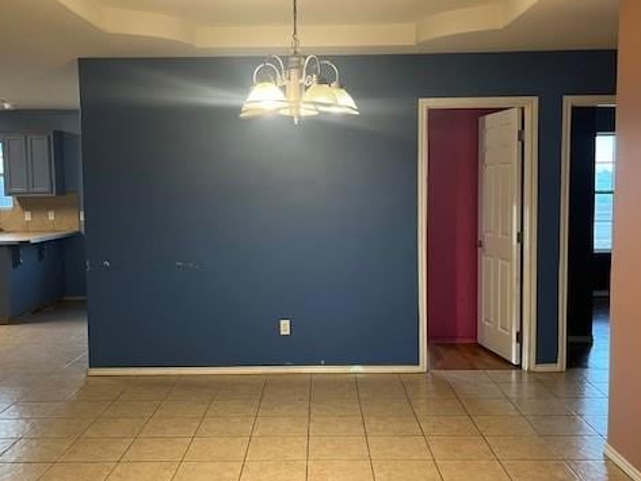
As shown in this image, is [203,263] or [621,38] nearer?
[621,38]

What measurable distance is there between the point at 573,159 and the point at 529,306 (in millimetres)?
1470

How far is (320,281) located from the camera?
4.56m

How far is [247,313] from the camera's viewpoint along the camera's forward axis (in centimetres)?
455

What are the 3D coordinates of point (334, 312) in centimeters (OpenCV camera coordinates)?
(10, 56, 457)

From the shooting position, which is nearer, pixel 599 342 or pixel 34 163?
pixel 599 342

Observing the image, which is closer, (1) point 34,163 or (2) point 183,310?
(2) point 183,310

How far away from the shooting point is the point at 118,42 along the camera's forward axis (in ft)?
12.9

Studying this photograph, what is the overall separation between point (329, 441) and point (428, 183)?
9.39ft

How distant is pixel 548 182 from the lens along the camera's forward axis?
4532mm

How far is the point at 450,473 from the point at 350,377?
1.56m

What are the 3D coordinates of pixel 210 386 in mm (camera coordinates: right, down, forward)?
(-816, 1085, 4333)

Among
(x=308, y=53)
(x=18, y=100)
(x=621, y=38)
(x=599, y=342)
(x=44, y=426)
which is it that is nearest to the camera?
(x=621, y=38)

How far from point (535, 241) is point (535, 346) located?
824 mm

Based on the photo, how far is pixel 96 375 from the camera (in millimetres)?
4549

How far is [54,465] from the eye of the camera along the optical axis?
10.2 feet

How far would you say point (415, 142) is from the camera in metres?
4.48

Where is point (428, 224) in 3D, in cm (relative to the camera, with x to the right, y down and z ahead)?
(102, -15, 551)

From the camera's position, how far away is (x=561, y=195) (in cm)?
454

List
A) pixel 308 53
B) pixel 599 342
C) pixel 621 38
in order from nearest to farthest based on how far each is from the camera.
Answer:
pixel 621 38, pixel 308 53, pixel 599 342

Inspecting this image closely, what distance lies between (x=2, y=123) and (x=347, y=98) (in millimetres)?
6507

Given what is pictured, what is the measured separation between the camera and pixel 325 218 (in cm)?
452

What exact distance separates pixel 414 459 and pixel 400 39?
2.80 m
